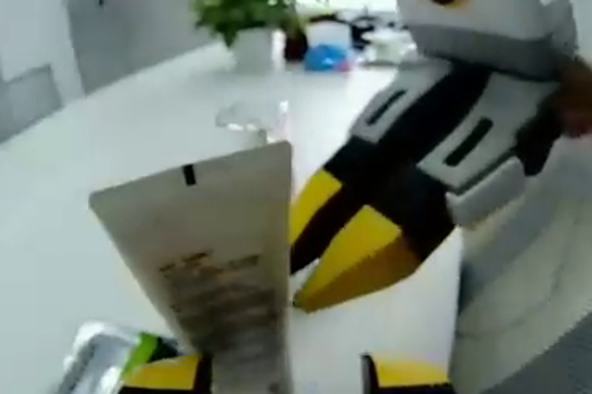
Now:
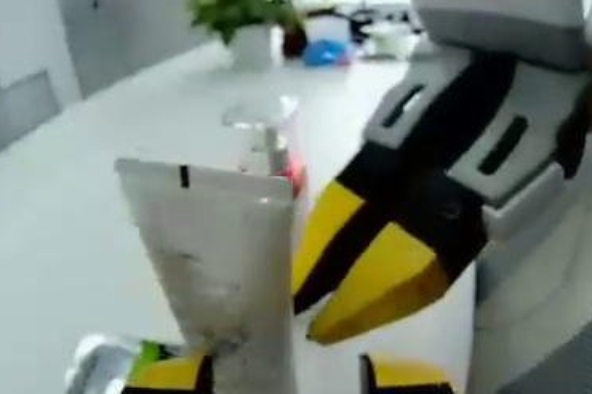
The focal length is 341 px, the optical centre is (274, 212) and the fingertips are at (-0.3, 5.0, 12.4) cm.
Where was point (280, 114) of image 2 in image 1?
[274, 116]
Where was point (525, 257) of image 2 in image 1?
[511, 261]
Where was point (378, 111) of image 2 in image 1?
[364, 111]
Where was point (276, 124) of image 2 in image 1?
[266, 125]
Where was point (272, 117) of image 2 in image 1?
[264, 119]
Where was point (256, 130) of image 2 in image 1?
[249, 131]
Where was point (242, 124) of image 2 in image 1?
[235, 125]
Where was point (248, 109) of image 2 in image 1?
[242, 111]
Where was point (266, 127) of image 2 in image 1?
[258, 128]
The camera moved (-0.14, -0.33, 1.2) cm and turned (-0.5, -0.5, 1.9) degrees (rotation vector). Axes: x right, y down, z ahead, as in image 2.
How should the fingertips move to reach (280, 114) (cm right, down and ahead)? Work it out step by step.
Same point in image 1: (274, 116)
Lens distortion: small
With the camera's turn undone = (274, 116) rotated by (0.5, 0.5, -1.9) degrees = (274, 113)
Shift in x = 274 - 280 = -6 px, too small to triangulate
Estimated depth ~ 17.3 cm
Right of the camera = (x - centre x) * depth / focal length = (280 - 274) * 17.3 / 341 = 0.3 cm
Down from the camera = (y - centre y) * depth / focal length = (114 - 212) * 17.3 / 341 = -5.0 cm
Offset = (right, down, depth) - fingertips = (0.3, -5.0, 17.3) - (-0.3, 5.0, 12.4) = (0.6, -10.0, 4.9) cm
Would the fingertips close on that exact spot? no
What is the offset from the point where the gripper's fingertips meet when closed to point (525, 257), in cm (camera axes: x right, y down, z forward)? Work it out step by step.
Same point in image 1: (511, 261)
Lens distortion: too large to triangulate
Estimated depth ~ 23.2 cm
Right of the camera ~ 21.6 cm
Down from the camera ~ 3.8 cm
Offset = (right, down, depth) - fingertips = (21.6, 3.8, 23.2) - (-0.3, 5.0, 12.4) = (21.9, -1.2, 10.8) cm
Would the fingertips close on that exact spot? no
